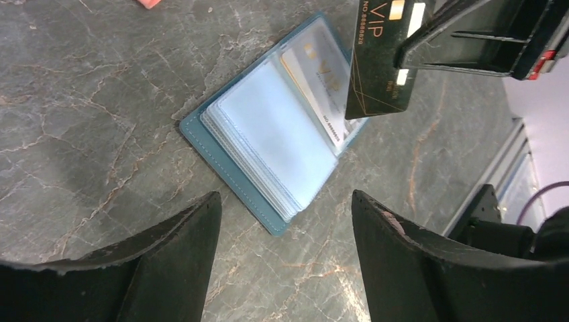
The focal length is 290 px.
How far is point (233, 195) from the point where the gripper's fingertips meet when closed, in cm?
5.8

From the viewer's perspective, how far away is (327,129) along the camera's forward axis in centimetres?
23.3

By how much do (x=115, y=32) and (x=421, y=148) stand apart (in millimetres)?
306

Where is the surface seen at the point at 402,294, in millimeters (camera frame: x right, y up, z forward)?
(32, -38, 82)

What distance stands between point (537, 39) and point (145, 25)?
0.244m

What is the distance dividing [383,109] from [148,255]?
19.3 centimetres

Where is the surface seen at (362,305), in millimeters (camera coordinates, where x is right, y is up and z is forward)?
(67, -132, 265)

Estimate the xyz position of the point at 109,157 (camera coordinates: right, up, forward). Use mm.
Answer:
(-96, 2, 154)

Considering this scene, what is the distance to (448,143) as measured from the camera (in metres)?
0.369

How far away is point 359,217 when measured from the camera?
0.421ft

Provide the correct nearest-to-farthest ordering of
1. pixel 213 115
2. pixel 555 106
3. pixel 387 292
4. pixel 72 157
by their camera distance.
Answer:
pixel 387 292 < pixel 72 157 < pixel 213 115 < pixel 555 106

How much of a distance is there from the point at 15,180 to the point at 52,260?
0.136 feet

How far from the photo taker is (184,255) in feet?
0.311

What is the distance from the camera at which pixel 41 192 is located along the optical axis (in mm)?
137

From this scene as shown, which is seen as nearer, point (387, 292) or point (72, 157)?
point (387, 292)

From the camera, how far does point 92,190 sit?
0.489ft

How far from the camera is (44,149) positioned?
13.8 cm

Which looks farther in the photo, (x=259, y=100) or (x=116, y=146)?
(x=259, y=100)

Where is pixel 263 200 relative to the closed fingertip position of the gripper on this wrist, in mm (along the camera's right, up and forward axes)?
(-16, -8, 49)

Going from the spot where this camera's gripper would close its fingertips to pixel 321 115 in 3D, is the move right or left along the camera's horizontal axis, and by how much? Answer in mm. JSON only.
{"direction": "right", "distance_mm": 27}

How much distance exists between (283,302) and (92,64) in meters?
0.195

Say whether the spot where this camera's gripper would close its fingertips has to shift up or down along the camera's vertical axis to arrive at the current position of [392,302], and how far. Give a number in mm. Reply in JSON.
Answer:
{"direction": "down", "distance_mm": 25}

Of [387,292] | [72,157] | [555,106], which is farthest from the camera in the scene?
[555,106]

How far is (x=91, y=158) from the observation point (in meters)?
0.149

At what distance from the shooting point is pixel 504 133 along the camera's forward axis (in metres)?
0.483

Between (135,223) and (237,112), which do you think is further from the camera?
(237,112)

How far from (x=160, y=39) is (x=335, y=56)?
13.4cm
